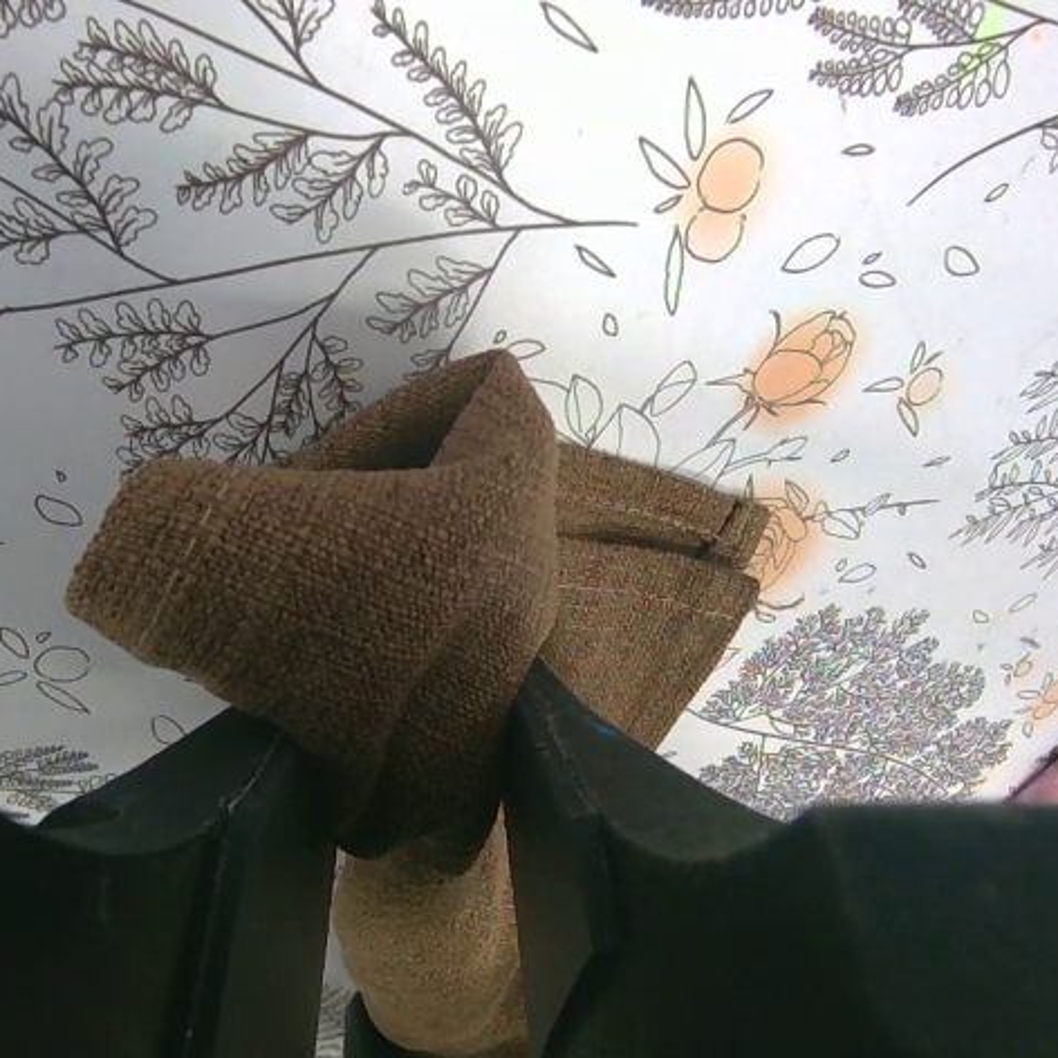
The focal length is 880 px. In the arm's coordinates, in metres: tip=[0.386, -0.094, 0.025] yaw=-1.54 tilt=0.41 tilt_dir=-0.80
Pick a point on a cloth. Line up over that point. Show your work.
Cloth: pixel (364, 592)
Going straight down, the gripper lands at: (420, 652)
Offset right in the image ≈ -0.016 m
Offset up in the image ≈ 0.037 m
Image right, in the arm's axes = (cos(yaw), sin(yaw)) = (cos(-1.54), sin(-1.54)) = (0.031, -1.000)
Image up, in the arm's axes = (-sin(yaw), cos(yaw)) = (1.000, 0.031)
Move = offset right × image right + offset up × image up = -0.016 × (0.031, -1.000) + 0.037 × (1.000, 0.031) = (0.037, 0.017) m
Goal = tip + move = (0.386, -0.094) + (0.037, 0.017) = (0.423, -0.077) m
Length of the move = √(0.037² + 0.017²) = 0.041 m
Lined up before the move (within 0.02 m)? 0.041 ≥ 0.02, so no
